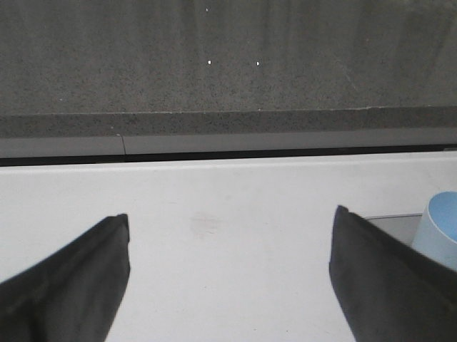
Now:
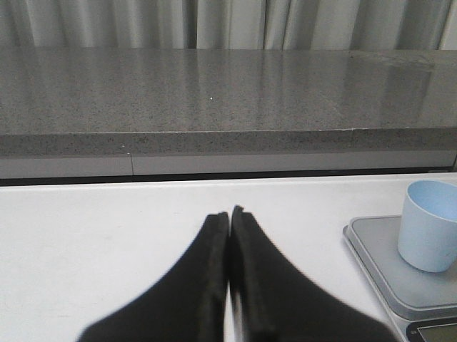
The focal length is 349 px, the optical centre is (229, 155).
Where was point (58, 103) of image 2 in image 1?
[37, 69]
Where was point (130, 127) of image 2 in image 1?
[118, 105]
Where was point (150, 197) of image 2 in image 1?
[144, 182]
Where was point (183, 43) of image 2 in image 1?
out of view
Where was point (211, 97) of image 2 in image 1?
[209, 61]
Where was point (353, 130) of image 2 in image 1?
[368, 109]
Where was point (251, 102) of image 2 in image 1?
[255, 69]
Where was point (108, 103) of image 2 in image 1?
[93, 69]
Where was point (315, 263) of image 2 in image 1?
[319, 266]
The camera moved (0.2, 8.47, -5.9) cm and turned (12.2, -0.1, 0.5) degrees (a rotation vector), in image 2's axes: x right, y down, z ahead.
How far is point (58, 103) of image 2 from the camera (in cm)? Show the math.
Same point in image 1: (37, 69)
Lens distortion: small
Without the rotation = (37, 69) rotated by (-12.2, 0.1, -0.5) degrees = (43, 147)
Parallax in y = 147 - 103 = 44 px
Pixels from centre = 147 - 155 = -8 px
Depth = (focal length · move down - pixels from centre · move ahead) / parallax = (349 · 8.47 - (-8) · (-5.9)) / 44 = (2956.03 - 47.2) / 44 = 2908.83 / 44 = 66.1 cm
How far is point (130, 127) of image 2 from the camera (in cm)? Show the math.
Same point in image 1: (118, 105)
Lens distortion: small
Without the rotation = (118, 105) rotated by (-12.2, 0.1, -0.5) degrees = (119, 181)
Parallax in y = 181 - 127 = 54 px
Pixels from centre = 181 - 155 = 26 px
Depth = (focal length · move down - pixels from centre · move ahead) / parallax = (349 · 8.47 - 26 · (-5.9)) / 54 = (2956.03 - (-153.4)) / 54 = 3109.43 / 54 = 57.6 cm
